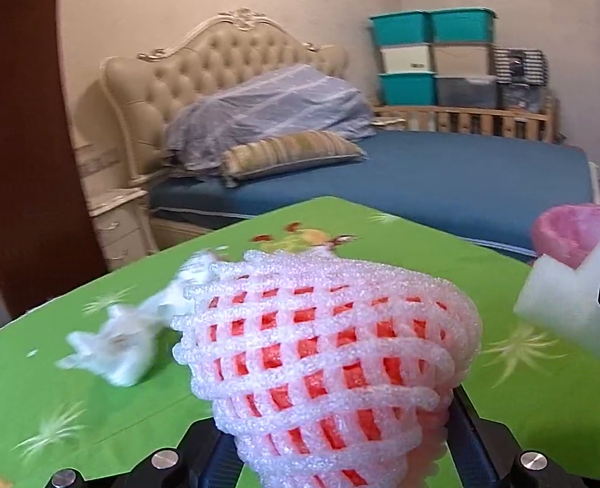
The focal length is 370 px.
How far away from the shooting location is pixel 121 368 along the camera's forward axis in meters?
0.231

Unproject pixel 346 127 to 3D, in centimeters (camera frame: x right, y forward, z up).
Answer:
(26.0, 209.1, 70.0)

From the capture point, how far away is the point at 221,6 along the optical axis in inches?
81.67

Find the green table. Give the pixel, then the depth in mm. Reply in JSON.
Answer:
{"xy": [51, 382], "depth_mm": 260}

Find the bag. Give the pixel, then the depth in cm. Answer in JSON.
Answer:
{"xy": [572, 230], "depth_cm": 39.0}

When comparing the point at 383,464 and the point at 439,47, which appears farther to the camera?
the point at 439,47

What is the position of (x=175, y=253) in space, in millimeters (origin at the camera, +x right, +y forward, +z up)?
(-167, 472, -9)

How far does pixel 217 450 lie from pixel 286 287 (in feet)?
0.141

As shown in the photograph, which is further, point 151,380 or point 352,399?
point 151,380

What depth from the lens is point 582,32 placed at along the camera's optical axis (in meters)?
2.393

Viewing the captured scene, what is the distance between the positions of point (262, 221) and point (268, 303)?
0.450 meters

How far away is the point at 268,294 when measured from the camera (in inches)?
3.31

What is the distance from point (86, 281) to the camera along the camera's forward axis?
723 millimetres

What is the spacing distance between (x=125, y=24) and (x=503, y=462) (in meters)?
2.344

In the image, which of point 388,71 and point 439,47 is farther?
point 388,71

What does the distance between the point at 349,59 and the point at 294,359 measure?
350.6 centimetres

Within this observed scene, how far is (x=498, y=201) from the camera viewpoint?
0.859m

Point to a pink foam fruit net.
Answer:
(329, 382)

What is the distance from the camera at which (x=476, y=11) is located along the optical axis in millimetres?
2431

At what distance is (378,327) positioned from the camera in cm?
7.6
